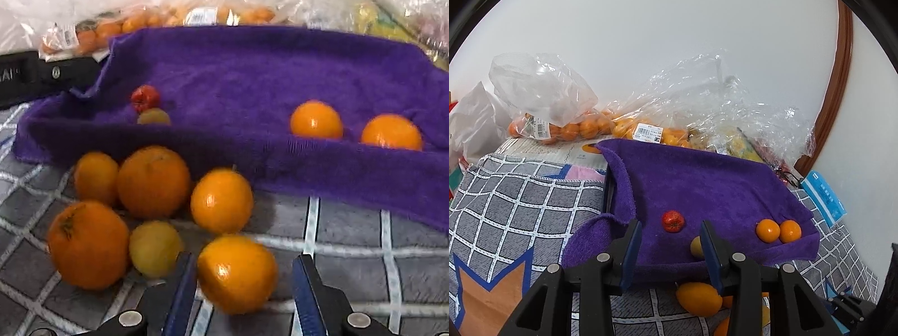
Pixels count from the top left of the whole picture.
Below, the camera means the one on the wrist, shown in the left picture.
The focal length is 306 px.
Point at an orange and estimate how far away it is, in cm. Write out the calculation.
Pixel: (237, 273)
Edges: (199, 253), (272, 296)
Size in the image = sqrt((272 - 199)^2 + (296 - 253)^2) = 85 px
Real size ≈ 3.4 cm
Distance = focal length * real size / size in the image = 306 * 3.4 / 85 = 12.2 cm
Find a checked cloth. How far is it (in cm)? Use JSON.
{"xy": [413, 293], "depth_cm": 12.1}
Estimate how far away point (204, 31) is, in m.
0.32
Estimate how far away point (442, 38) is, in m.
0.27
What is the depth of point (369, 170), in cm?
15.4
